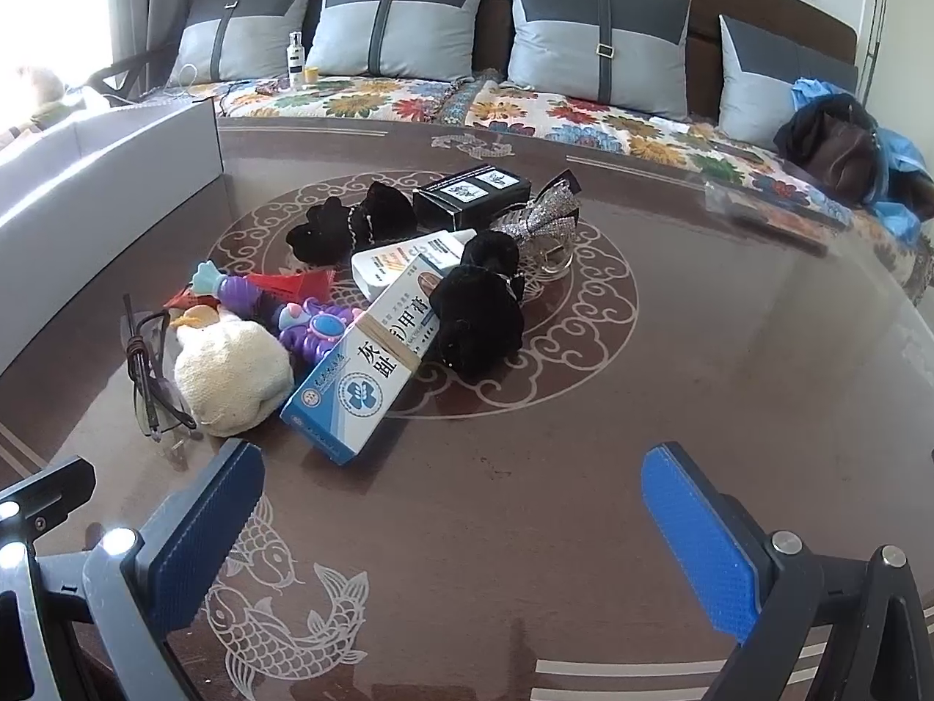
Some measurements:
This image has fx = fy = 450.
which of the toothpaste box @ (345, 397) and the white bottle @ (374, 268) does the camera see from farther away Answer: the white bottle
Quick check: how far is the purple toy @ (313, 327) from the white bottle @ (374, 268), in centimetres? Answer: 7.7 centimetres
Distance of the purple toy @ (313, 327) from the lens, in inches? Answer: 10.3 inches
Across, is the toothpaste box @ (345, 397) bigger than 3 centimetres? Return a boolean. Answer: true
